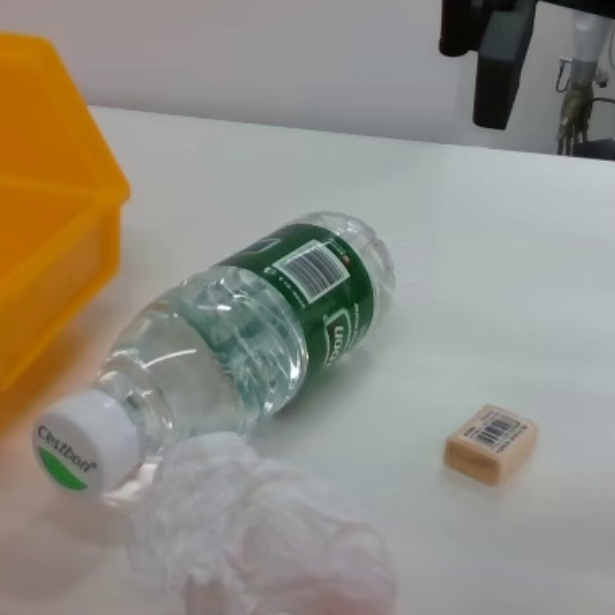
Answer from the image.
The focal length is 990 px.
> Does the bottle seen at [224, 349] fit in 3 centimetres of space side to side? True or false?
False
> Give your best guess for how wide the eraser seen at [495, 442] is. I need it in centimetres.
Roughly 2.7 centimetres
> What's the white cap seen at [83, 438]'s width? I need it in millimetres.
Roughly 31 millimetres
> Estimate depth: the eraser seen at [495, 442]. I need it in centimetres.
Roughly 35.3 centimetres
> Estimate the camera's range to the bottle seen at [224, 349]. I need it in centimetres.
Roughly 33.8 centimetres
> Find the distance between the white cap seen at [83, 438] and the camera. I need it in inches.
Roughly 11.7 inches
